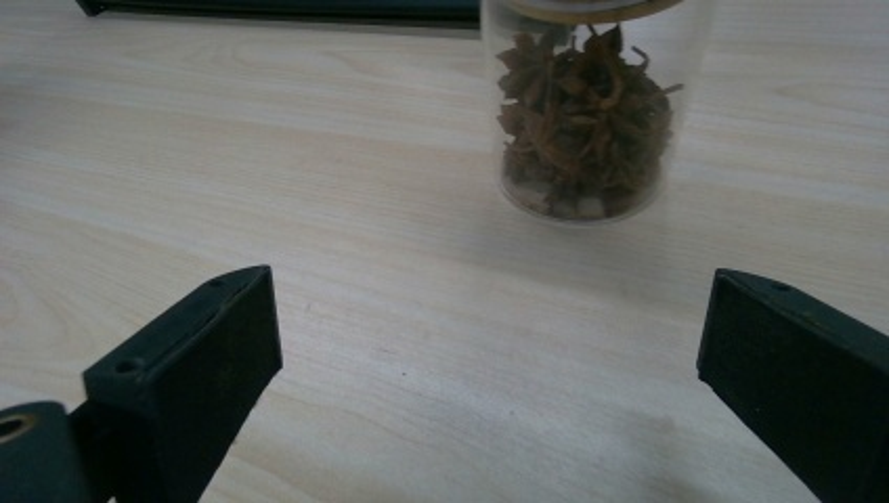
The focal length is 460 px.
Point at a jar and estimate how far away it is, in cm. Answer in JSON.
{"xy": [594, 59], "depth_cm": 11.5}
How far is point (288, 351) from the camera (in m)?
0.145
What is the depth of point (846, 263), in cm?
13.6
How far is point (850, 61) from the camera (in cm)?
19.1
